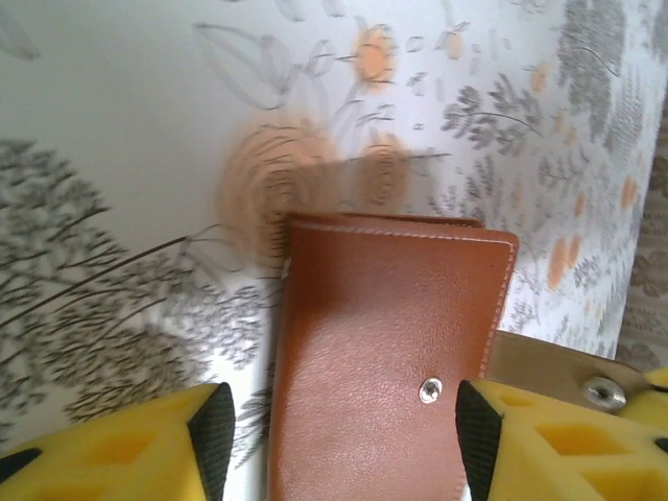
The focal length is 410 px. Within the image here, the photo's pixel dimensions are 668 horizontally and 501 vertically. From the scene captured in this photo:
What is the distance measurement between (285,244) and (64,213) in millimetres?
53

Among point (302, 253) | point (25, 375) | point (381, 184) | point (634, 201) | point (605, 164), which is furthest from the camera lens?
point (634, 201)

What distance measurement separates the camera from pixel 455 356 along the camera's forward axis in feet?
0.428

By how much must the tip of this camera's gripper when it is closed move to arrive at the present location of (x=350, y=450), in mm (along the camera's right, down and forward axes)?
(2, 27, 30)

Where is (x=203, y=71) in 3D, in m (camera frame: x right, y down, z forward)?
(-0.029, -0.039, 0.088)

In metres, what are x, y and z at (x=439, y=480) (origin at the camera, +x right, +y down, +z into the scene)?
(0.037, 0.082, 0.144)

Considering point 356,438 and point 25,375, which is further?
point 356,438

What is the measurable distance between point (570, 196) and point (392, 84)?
0.729ft

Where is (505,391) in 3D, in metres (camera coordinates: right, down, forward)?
(0.034, 0.028, 0.082)

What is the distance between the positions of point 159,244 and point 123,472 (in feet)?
0.149

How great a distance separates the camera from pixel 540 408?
74 millimetres

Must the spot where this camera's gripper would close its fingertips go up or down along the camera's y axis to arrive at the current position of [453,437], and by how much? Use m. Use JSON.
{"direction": "down", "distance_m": 0.031}

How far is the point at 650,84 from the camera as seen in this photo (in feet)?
1.422

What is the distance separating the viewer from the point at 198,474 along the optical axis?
7.4 cm

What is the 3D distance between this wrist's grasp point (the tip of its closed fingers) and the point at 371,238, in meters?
0.041

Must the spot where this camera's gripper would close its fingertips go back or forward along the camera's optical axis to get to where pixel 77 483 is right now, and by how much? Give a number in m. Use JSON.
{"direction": "back", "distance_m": 0.035}

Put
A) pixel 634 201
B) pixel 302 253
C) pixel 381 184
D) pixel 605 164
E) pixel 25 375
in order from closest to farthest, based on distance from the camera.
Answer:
pixel 25 375, pixel 302 253, pixel 381 184, pixel 605 164, pixel 634 201

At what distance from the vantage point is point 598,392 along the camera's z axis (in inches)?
5.24

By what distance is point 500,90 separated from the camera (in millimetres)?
189

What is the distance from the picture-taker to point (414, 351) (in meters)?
0.123

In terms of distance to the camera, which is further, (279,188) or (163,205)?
(279,188)

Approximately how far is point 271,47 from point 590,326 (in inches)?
17.68

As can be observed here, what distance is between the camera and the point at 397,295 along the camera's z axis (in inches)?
4.53

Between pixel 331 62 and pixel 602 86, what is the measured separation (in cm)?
29.2

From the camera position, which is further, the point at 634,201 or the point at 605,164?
the point at 634,201

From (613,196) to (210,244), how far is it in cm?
42.8

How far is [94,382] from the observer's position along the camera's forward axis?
8.3 cm
